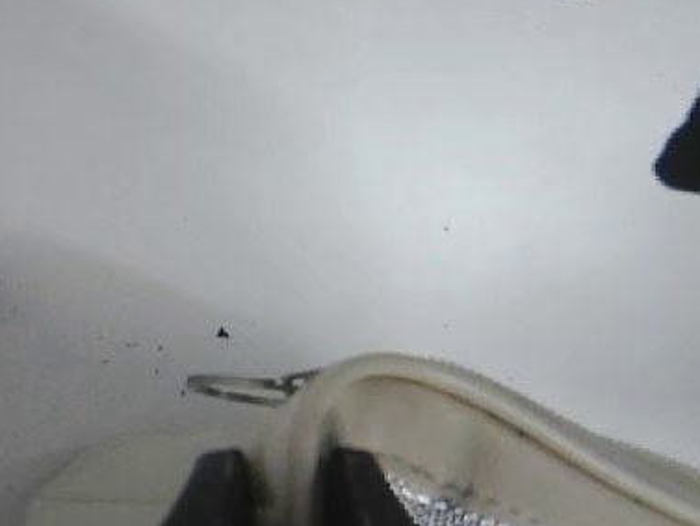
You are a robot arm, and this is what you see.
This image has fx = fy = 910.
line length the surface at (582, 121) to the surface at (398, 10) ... 89 mm.
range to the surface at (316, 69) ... 304 mm.
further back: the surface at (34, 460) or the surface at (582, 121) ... The surface at (582, 121).
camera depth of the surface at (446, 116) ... 329 mm.
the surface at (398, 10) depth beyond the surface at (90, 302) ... 81 mm.
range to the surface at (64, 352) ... 240 mm.
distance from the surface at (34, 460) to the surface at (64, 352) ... 29 mm.
